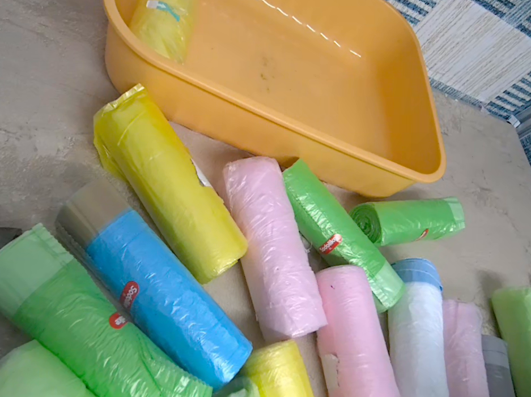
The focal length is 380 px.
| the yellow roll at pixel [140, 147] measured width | 1.7 inches |
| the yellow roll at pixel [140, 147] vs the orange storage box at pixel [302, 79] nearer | the yellow roll |
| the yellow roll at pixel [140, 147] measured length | 5.3 inches |
